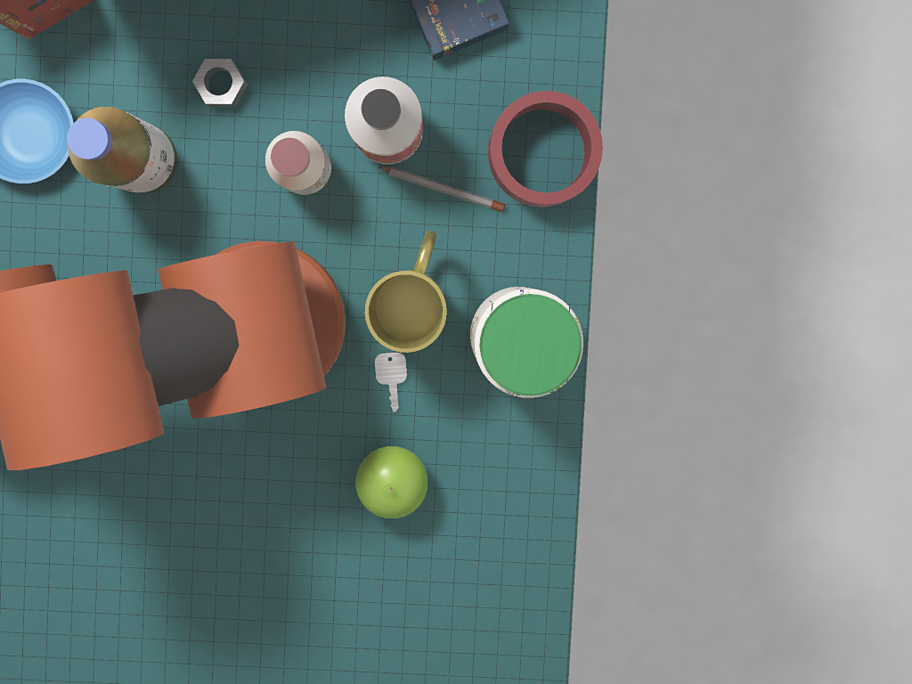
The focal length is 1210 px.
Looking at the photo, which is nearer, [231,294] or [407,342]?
[231,294]

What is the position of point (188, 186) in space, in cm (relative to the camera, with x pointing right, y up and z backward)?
(-23.6, 13.7, -106.4)

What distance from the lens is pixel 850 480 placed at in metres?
1.828

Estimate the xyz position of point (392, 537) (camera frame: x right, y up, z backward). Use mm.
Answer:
(-57, -176, -1086)

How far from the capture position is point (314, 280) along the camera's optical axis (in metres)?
1.036

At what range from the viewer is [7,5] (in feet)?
3.144

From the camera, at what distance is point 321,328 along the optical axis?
40.89 inches

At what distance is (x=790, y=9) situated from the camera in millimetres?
1782

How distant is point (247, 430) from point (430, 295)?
204 millimetres

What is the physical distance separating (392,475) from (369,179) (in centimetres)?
26.1

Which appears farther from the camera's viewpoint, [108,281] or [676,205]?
[676,205]

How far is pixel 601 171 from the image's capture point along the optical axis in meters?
1.793

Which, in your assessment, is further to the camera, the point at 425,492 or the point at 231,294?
the point at 425,492

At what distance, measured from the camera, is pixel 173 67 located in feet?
3.469

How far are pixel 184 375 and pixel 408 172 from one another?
30.5 cm

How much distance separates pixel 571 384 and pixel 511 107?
25.1cm

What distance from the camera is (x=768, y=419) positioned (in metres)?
1.820

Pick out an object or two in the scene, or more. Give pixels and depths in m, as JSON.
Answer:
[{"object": "nut", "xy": [205, 77], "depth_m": 1.041}, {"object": "mug", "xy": [407, 305], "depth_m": 1.069}]
